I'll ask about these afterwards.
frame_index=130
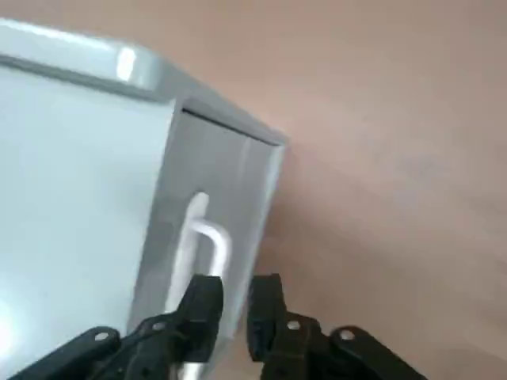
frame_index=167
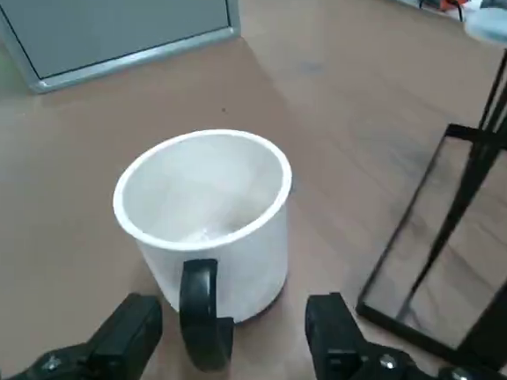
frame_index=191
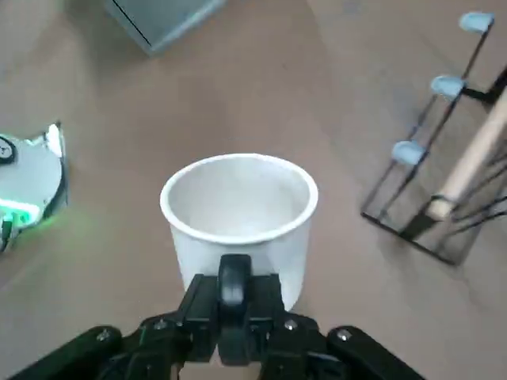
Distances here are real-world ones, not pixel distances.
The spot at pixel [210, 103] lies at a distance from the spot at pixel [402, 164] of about 33.7 cm.
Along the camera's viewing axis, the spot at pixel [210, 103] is 55.2 cm out.
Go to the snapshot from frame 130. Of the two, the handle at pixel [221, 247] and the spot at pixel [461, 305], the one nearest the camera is the handle at pixel [221, 247].
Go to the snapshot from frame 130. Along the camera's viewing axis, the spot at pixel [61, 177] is 16.9 cm out.
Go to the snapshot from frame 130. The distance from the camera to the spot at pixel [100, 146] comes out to 15.8 cm.
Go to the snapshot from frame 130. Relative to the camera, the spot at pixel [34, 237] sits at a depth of 18.3 cm.
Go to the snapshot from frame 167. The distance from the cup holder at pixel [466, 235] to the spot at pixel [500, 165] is 9.9 cm.
